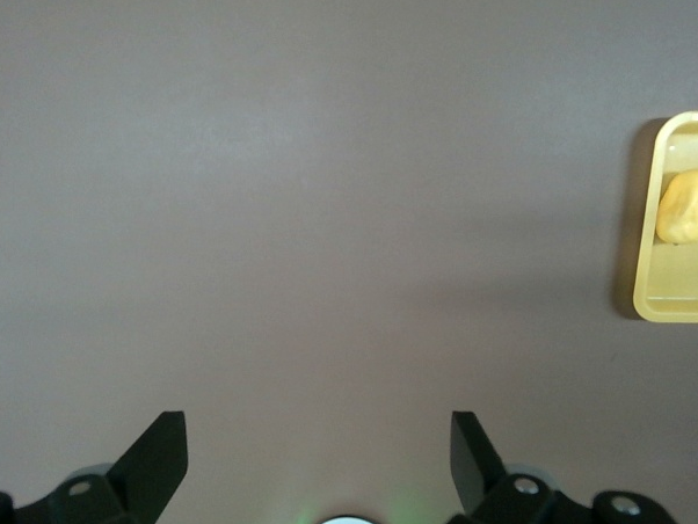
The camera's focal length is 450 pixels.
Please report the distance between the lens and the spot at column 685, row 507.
652 mm
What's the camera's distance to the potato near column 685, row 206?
541 mm
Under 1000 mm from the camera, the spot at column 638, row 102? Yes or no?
yes
